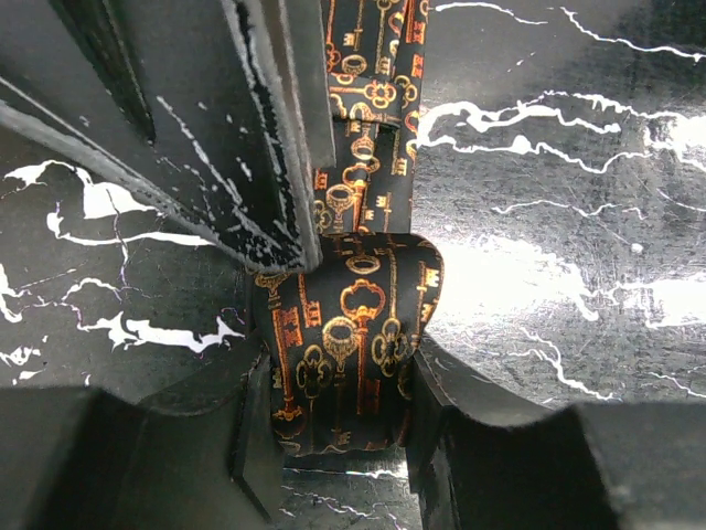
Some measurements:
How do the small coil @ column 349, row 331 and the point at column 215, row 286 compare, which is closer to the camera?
The small coil @ column 349, row 331 is closer.
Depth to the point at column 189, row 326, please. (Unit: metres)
0.153 m, roughly.
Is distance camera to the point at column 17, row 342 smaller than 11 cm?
no
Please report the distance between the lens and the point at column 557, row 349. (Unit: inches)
That's 6.3 in.
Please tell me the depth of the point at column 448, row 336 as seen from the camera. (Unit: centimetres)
Roughly 15.8 cm.
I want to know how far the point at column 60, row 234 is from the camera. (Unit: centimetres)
The camera is 15.3 cm from the point at column 60, row 234.
